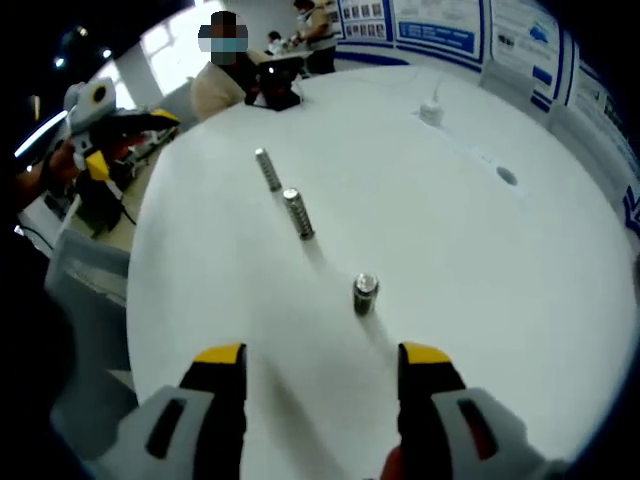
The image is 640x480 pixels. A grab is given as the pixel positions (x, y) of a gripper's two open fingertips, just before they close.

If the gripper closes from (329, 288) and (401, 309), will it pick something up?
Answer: Yes

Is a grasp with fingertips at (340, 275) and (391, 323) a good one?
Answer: Yes

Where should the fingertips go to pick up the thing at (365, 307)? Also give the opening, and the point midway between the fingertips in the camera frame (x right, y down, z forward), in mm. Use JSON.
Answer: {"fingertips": [[364, 327], [366, 272]], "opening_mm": 40, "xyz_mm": [29, 35, 139]}

